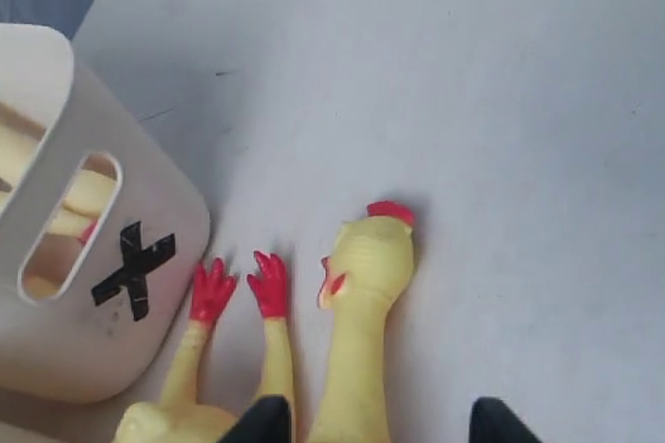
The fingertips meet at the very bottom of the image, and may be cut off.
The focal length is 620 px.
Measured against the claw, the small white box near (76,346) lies left.
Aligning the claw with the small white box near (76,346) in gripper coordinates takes 15.5 cm to the left and 7.5 cm down.
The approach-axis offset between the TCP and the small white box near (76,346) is 18.6 cm.
